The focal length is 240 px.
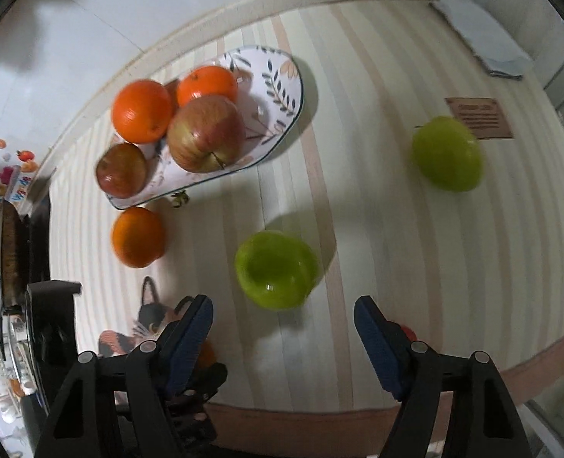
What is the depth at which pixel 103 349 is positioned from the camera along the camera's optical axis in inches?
10.50

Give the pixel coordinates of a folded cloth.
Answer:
[487,48]

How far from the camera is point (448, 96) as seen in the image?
0.532ft

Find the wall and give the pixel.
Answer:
[92,33]

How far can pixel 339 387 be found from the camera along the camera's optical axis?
0.552 ft

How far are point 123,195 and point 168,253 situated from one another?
0.276 feet

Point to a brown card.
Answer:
(480, 117)

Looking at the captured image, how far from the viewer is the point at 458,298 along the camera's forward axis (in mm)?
148

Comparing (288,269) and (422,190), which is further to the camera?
(422,190)

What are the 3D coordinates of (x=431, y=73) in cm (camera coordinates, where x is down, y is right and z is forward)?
(-16.1, 15.2, 16.8)

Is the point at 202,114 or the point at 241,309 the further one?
the point at 241,309

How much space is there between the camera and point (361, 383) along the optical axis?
163 millimetres

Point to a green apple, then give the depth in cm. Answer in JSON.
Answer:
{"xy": [276, 269], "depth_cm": 14.7}

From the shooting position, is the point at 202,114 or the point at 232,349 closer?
the point at 202,114

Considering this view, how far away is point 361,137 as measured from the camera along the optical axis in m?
0.185

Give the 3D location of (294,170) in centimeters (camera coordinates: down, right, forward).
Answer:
(-5.0, 1.1, 20.0)

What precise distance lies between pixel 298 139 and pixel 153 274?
209mm

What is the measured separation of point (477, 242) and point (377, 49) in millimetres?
218

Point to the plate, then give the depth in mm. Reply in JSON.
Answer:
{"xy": [284, 91], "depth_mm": 195}

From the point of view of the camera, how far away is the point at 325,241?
18.6 centimetres

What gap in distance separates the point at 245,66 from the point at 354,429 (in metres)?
0.386

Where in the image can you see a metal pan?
(5, 252)

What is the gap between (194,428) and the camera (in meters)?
0.093
